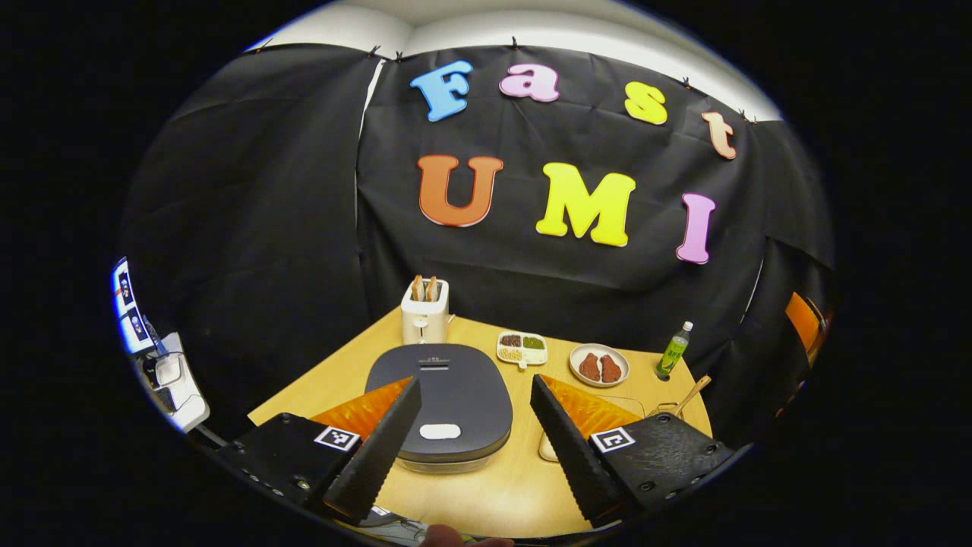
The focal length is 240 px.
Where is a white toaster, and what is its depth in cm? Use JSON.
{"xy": [423, 314], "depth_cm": 56.3}
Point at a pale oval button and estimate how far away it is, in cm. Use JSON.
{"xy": [437, 431], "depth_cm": 21.5}
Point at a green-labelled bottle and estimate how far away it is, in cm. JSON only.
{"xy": [680, 340], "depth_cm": 46.4}
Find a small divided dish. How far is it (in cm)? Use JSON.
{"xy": [521, 346], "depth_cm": 65.5}
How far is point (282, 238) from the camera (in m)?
0.603
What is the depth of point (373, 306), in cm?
102.7
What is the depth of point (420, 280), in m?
0.695
